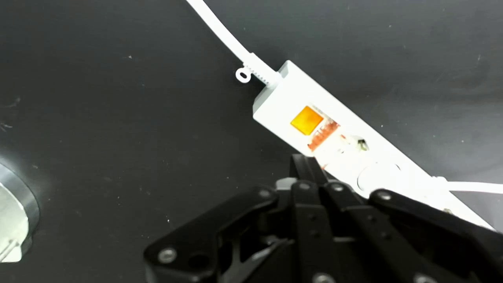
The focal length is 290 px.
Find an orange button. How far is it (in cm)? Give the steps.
Pixel: (306, 120)
Endpoints: (298, 130), (315, 111)
Size in the image = √((315 - 298)² + (130 - 111)²) = 25 px
Actual size ≈ 2.1 cm
Depth = focal length × actual size / size in the image = 290 × 2.1 / 25 = 24.4 cm
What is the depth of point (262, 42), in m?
0.244
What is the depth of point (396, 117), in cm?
27.2
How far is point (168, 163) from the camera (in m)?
0.311
